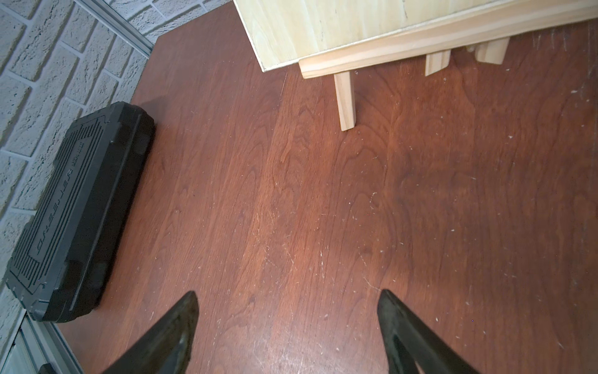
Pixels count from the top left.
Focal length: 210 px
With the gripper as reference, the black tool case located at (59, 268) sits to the left.
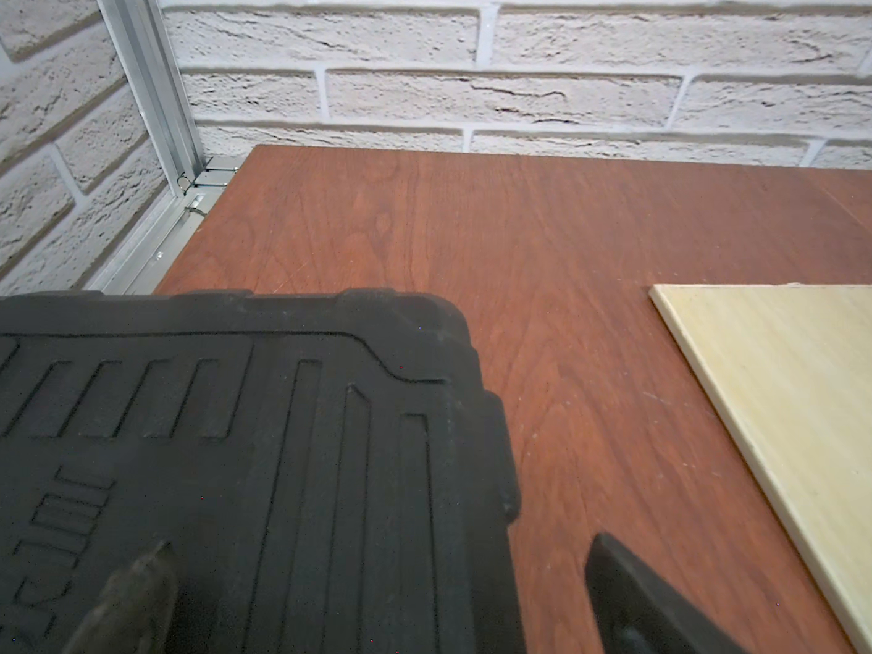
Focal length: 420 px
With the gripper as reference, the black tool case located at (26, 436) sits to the left.
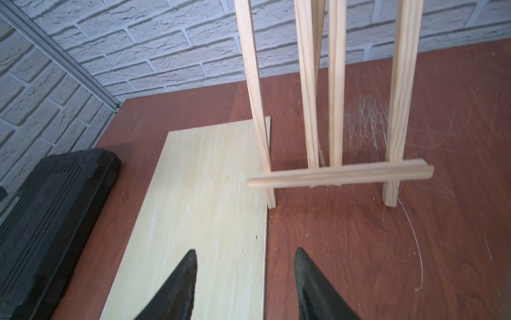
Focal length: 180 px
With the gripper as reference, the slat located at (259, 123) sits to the right.
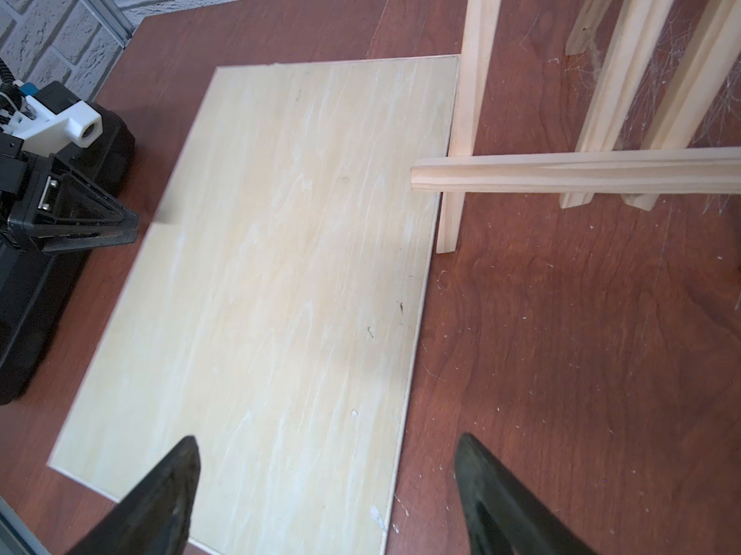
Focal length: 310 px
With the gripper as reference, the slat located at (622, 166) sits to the right.
